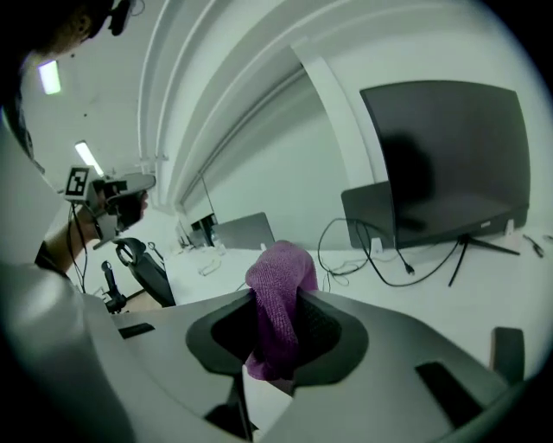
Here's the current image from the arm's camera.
[request] hey which is further back, the surface at (189, 135) or the surface at (350, 117)
[reply] the surface at (189, 135)
[request] How far does the cloth at (279, 303) sit from the surface at (335, 202)? Answer in cm. A rough figure will do. Say it as you would aloud.
[reply] seventy-five centimetres
[request] Please tell me the depth of the cloth at (279, 303) as seen from the camera. Answer in cm. A rough figure will do. Say it as you would aloud.
[reply] eight centimetres
